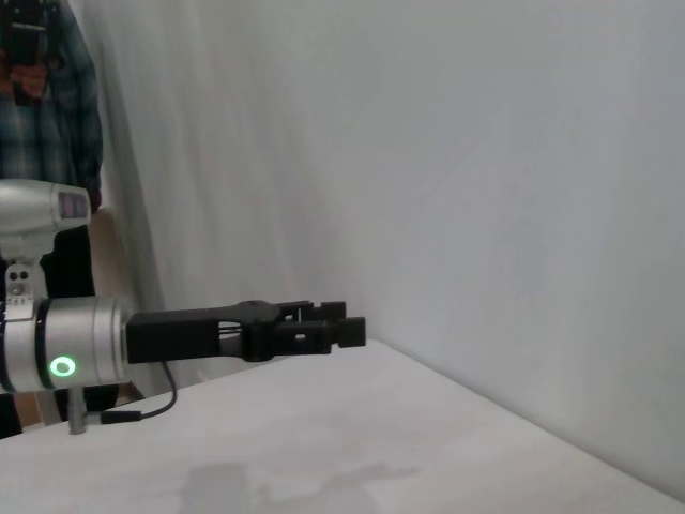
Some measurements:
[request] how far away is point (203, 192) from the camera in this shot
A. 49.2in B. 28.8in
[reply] A
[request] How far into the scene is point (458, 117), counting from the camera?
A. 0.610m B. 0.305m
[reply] A
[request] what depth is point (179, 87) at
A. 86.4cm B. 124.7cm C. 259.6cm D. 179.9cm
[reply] B
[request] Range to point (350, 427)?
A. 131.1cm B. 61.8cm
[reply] B
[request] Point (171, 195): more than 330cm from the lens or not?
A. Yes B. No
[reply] B
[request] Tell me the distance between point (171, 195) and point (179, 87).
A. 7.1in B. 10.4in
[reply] B
